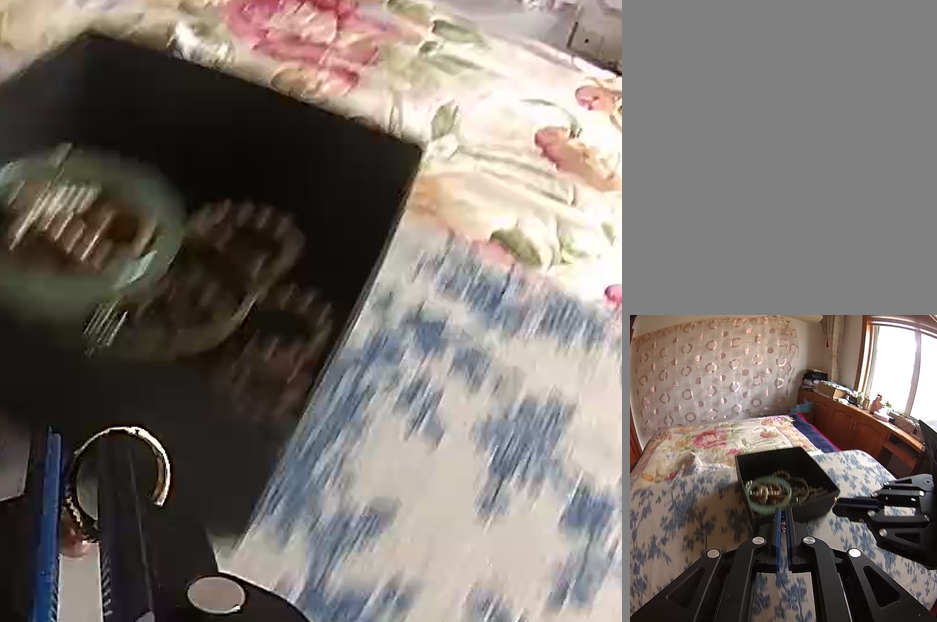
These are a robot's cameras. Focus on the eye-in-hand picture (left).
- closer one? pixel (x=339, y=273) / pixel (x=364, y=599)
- Between pixel (x=339, y=273) and pixel (x=364, y=599), the one closer to the camera is pixel (x=364, y=599).
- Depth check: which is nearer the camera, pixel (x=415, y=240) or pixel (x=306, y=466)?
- Weighing pixel (x=415, y=240) against pixel (x=306, y=466) for camera distance, the nearer is pixel (x=306, y=466).
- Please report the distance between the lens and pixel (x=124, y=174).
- In this image, the depth of pixel (x=124, y=174) is roughly 223 millimetres.
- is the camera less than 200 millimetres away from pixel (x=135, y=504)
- yes
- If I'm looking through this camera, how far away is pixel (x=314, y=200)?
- The depth of pixel (x=314, y=200) is 247 millimetres.
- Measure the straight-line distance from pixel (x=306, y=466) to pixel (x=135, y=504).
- Taking depth into account, pixel (x=306, y=466) and pixel (x=135, y=504) are 111 millimetres apart.
